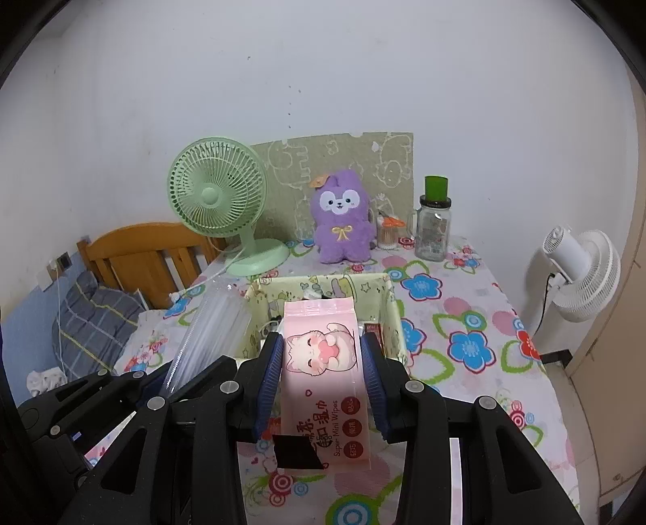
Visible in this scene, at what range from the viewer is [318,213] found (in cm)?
56.4

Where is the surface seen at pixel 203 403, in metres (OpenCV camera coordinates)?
(-0.038, 0.041, 0.067)

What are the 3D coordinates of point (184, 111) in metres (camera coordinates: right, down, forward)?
(-0.396, -0.481, 0.525)

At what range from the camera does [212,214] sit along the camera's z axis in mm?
450

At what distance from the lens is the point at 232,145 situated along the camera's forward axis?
39.2 cm

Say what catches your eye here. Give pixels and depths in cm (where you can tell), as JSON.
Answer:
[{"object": "white fan", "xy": [577, 279]}, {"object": "tabletop", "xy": [464, 307], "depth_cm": 39.0}]

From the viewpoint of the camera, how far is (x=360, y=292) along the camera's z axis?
347 millimetres

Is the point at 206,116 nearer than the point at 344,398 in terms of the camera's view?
No

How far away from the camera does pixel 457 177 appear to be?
1.772 ft

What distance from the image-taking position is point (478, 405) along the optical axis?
62 mm

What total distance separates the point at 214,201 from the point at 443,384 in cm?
48.7

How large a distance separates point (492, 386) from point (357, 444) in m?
0.276

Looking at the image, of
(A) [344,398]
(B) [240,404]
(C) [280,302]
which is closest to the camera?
(B) [240,404]

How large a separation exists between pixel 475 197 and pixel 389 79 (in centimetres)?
37.9

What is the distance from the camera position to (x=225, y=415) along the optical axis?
0.063 m

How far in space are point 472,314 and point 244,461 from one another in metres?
0.410

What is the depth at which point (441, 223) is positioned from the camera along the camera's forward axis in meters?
0.477
